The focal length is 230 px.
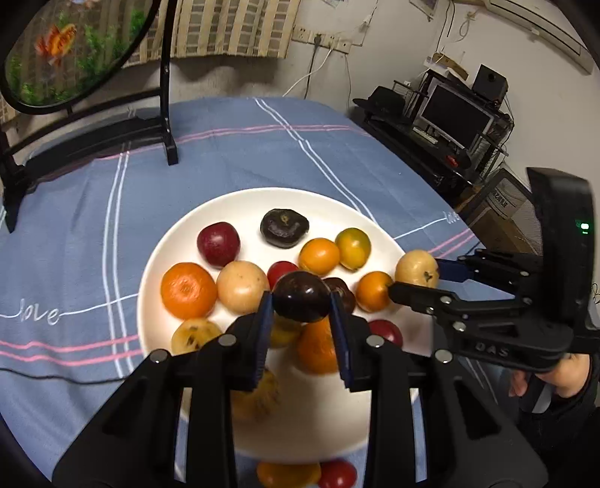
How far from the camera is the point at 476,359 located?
0.083m

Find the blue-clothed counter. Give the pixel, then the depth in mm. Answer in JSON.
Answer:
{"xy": [224, 158], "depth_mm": 319}

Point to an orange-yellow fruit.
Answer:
(288, 475)

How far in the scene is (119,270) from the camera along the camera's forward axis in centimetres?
17.4

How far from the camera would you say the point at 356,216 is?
0.255 meters

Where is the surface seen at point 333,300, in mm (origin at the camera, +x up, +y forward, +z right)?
(-31, 109, 16)

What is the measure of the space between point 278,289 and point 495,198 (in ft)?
4.415

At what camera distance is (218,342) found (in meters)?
0.074

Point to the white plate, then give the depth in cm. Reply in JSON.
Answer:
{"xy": [157, 262], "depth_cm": 16.1}

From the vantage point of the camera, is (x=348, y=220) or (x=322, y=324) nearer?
(x=322, y=324)

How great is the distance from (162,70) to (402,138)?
1.044m

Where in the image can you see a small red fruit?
[337, 474]

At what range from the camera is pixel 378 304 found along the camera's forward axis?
0.187m

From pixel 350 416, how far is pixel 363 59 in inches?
56.20

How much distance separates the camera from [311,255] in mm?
203

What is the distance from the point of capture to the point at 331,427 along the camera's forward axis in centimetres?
12.7

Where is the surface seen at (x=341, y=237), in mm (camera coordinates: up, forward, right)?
(0, 221, 41)

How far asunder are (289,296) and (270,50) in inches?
37.65

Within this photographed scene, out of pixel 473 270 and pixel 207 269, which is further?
pixel 207 269

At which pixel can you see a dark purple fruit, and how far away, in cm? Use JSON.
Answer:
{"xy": [300, 296], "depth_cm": 10.6}

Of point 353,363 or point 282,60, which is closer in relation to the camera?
point 353,363

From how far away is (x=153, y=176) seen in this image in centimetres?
27.4
